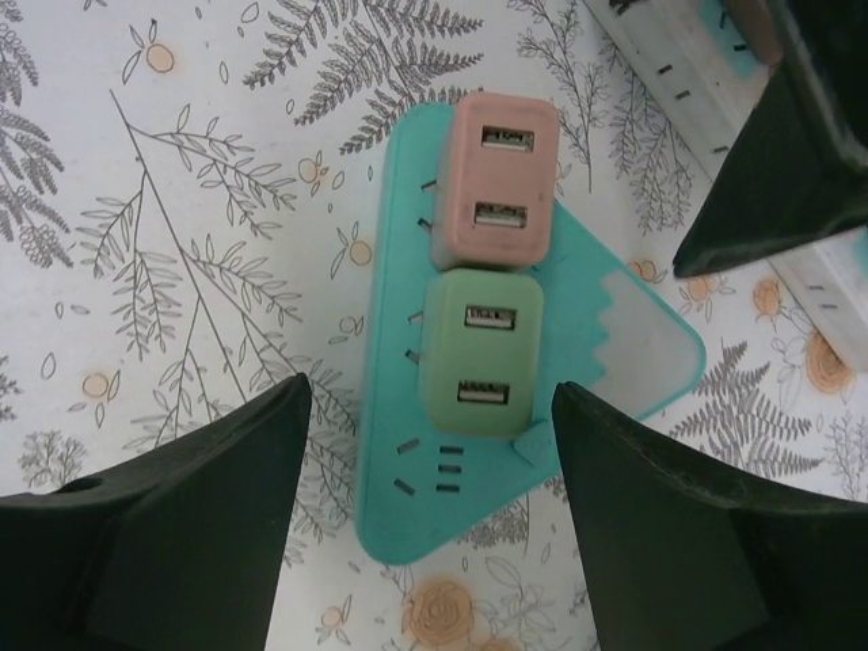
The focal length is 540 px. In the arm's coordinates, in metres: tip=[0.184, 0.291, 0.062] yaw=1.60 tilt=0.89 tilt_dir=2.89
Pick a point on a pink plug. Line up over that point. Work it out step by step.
Pink plug: pixel (498, 159)
Going straight down, the gripper lands at: (430, 391)
Offset right in the image ≈ 0.008 m
Offset up in the image ≈ 0.059 m
Image right, in the arm's axes = (cos(yaw), sin(yaw)) = (cos(1.60), sin(1.60)) = (-0.029, 1.000)
Image up, in the arm's axes = (-sin(yaw), cos(yaw)) = (-1.000, -0.029)
Move = offset right × image right + offset up × image up = 0.008 × (-0.029, 1.000) + 0.059 × (-1.000, -0.029) = (-0.059, 0.006) m
Target = tip + move = (0.184, 0.291) + (-0.059, 0.006) = (0.125, 0.297) m
Distance to move = √((-0.059)² + 0.006²) = 0.059 m
Lined up already (within 0.02 m)? 0.059 ≥ 0.02, so no
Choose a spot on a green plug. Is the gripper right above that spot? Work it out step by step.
Green plug: pixel (483, 315)
Going straight down, the gripper lands at: (430, 391)
Offset right in the image ≈ 0.005 m
Offset up in the image ≈ 0.022 m
Image right, in the arm's axes = (cos(yaw), sin(yaw)) = (cos(1.60), sin(1.60)) = (-0.029, 1.000)
Image up, in the arm's axes = (-sin(yaw), cos(yaw)) = (-1.000, -0.029)
Move = offset right × image right + offset up × image up = 0.005 × (-0.029, 1.000) + 0.022 × (-1.000, -0.029) = (-0.022, 0.004) m
Target = tip + move = (0.184, 0.291) + (-0.022, 0.004) = (0.162, 0.295) m
Distance to move = √((-0.022)² + 0.004²) = 0.022 m
Lined up (within 0.02 m)? 0.022 ≥ 0.02, so no
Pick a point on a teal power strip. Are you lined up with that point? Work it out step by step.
Teal power strip: pixel (613, 339)
Going straight down, the gripper lands at: (430, 391)
Offset right in the image ≈ 0.066 m
Offset up in the image ≈ 0.013 m
Image right, in the arm's axes = (cos(yaw), sin(yaw)) = (cos(1.60), sin(1.60)) = (-0.029, 1.000)
Image up, in the arm's axes = (-sin(yaw), cos(yaw)) = (-1.000, -0.029)
Move = offset right × image right + offset up × image up = 0.066 × (-0.029, 1.000) + 0.013 × (-1.000, -0.029) = (-0.015, 0.066) m
Target = tip + move = (0.184, 0.291) + (-0.015, 0.066) = (0.169, 0.357) m
Distance to move = √((-0.015)² + 0.066²) = 0.068 m
Lined up (within 0.02 m)? 0.068 ≥ 0.02, so no
